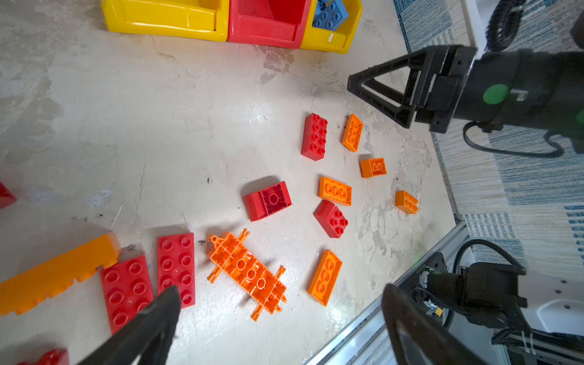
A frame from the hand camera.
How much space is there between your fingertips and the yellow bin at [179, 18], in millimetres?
approx. 258 millimetres
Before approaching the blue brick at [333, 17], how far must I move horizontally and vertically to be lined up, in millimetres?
right 87 millimetres, up 158 millimetres
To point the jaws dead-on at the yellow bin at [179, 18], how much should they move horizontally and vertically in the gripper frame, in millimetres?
left 106 millimetres, up 130 millimetres
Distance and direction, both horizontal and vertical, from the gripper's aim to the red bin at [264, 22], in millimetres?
left 22 millimetres, up 136 millimetres
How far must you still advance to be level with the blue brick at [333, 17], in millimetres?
approx. 359 millimetres
